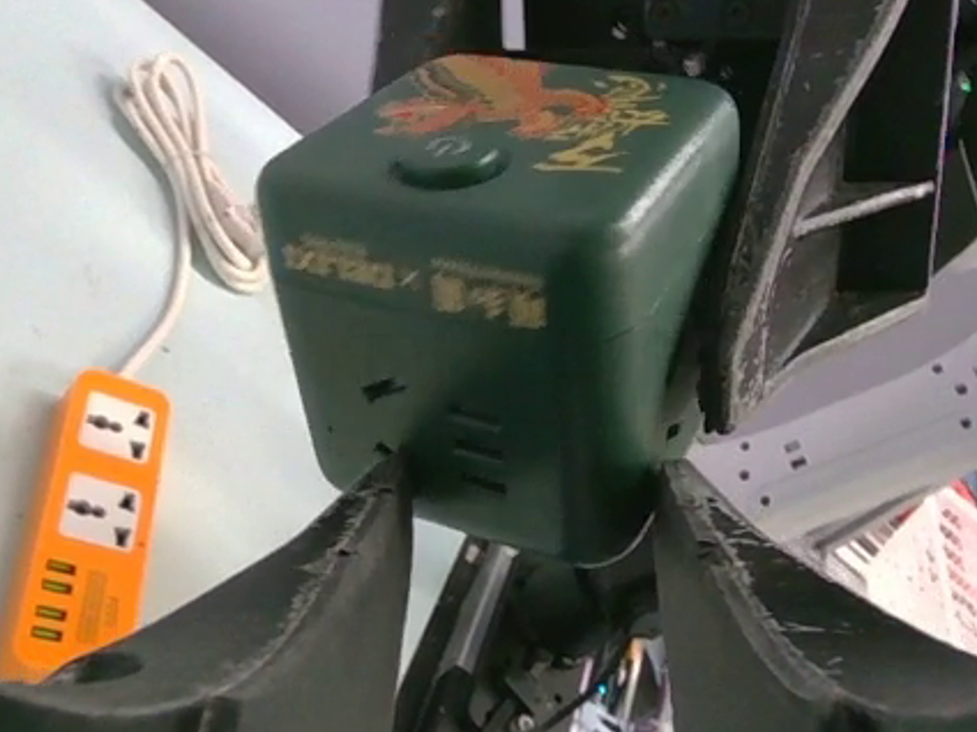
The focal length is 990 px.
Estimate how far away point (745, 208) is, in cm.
14.9
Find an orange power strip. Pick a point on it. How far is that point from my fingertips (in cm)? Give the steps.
Where the fingertips would meet: pixel (535, 480), depth: about 14.9 cm
Orange power strip: pixel (81, 581), depth: about 43.4 cm
Ahead = object depth - fingertip depth = 43.4 - 14.9 = 28.5 cm
Right of the fingertips: about -20.3 cm
Down from the fingertips: about 8.1 cm
Total distance = sqrt(ahead^2 + right^2 + down^2) = sqrt(28.5^2 + (-20.3)^2 + 8.1^2) = 35.9 cm
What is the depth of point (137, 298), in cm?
58.5
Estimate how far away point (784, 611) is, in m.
0.087
